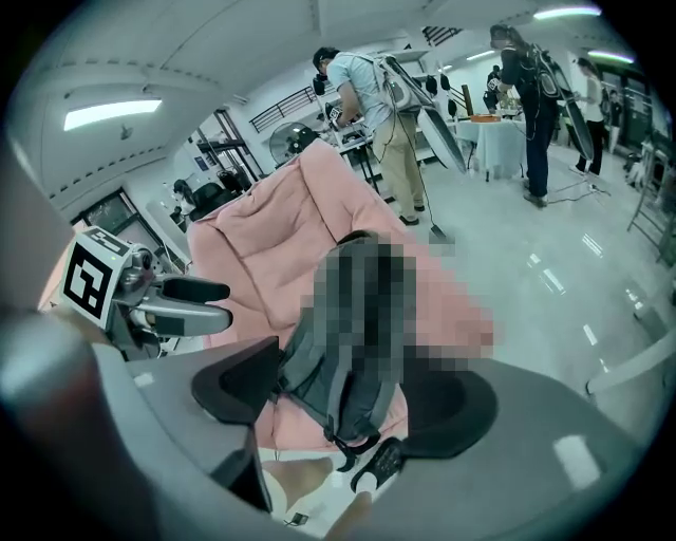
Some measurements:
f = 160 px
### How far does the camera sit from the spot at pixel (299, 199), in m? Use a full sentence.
By my estimate, the spot at pixel (299, 199) is 0.52 m from the camera.

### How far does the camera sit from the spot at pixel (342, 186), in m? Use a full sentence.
By my estimate, the spot at pixel (342, 186) is 0.43 m from the camera.

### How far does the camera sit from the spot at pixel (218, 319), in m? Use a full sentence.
By my estimate, the spot at pixel (218, 319) is 0.14 m from the camera.

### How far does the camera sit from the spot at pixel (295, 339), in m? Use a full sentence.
By my estimate, the spot at pixel (295, 339) is 0.40 m from the camera.

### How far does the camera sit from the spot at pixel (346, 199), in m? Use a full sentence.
By my estimate, the spot at pixel (346, 199) is 0.43 m from the camera.

